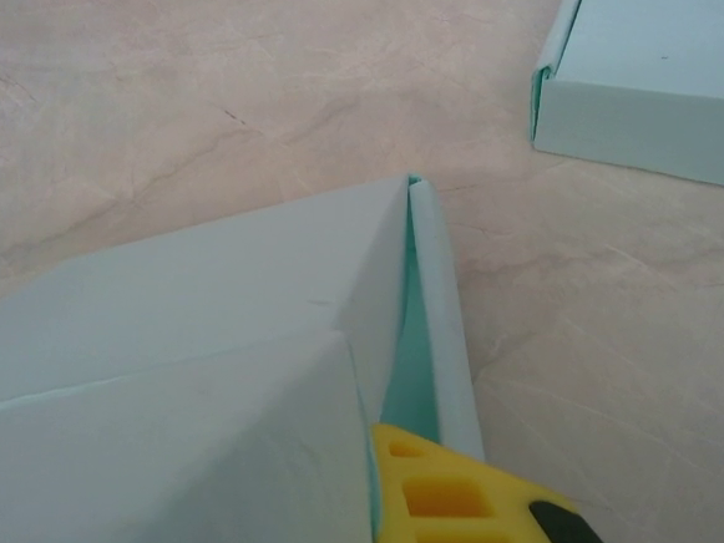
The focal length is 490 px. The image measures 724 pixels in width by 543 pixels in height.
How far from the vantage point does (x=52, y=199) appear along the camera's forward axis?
0.858 feet

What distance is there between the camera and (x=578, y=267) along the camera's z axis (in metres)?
0.184

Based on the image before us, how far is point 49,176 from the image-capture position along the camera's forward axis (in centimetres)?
27.0

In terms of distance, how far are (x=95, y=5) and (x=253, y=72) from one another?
163 mm

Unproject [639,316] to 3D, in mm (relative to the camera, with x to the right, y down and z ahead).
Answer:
(97, 16, 172)

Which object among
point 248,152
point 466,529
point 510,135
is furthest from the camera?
point 248,152

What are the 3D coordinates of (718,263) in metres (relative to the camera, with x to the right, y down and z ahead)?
(0.125, -0.003, 0.173)

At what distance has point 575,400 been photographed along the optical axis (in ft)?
0.541

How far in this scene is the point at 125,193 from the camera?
251mm

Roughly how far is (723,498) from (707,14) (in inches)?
6.20

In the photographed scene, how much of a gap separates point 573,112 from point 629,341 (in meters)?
0.085

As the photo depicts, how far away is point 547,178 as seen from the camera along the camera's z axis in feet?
0.662

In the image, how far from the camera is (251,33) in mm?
284

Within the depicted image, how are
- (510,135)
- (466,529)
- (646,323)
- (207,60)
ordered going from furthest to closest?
1. (207,60)
2. (510,135)
3. (646,323)
4. (466,529)

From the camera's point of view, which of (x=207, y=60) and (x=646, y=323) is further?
(x=207, y=60)

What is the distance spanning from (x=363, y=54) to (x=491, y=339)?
6.52 inches

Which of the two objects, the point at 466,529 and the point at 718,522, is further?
the point at 718,522

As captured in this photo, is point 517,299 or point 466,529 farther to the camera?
point 517,299

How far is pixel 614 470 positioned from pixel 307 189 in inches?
6.37

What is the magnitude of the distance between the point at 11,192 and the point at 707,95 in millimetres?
330

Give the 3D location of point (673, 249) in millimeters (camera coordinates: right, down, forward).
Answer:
(113, -8, 179)

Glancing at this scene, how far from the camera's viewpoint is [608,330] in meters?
0.172

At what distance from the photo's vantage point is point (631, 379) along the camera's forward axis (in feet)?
0.538
